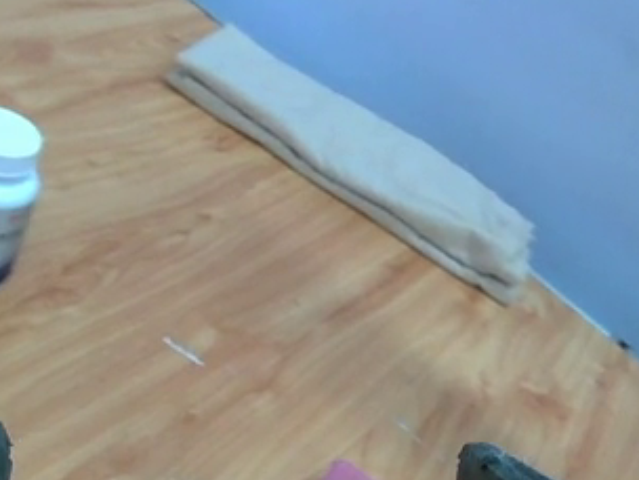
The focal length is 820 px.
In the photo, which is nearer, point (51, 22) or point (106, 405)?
point (106, 405)

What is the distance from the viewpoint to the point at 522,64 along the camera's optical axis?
2.644 ft

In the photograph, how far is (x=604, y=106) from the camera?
0.784m

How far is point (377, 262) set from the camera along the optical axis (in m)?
0.633

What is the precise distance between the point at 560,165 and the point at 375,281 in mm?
289

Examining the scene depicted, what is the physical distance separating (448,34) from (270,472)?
0.537m

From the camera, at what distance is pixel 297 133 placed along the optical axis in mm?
675

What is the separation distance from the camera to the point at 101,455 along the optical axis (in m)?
0.372

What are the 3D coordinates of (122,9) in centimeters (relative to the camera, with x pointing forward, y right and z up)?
(75.3, -17.8, 20.5)

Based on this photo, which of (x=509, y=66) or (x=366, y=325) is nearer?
(x=366, y=325)

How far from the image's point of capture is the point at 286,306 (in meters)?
0.535

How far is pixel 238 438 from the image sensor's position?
1.394 ft

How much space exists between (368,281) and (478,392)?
0.367 feet

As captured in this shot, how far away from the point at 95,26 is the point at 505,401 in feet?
1.473

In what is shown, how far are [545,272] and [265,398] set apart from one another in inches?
18.40

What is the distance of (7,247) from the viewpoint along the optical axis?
39.9cm

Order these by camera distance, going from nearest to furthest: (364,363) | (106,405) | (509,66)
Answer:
(106,405), (364,363), (509,66)

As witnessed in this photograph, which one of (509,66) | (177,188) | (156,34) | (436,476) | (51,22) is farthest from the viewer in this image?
(509,66)

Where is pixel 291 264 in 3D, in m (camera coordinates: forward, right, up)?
(0.575, -0.020, -0.018)

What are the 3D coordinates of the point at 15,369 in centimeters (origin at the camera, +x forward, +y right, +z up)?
(38.7, -14.9, -6.3)

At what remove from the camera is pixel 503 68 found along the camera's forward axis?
81.5cm

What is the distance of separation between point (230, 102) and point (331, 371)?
264mm

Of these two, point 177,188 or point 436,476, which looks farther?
point 177,188
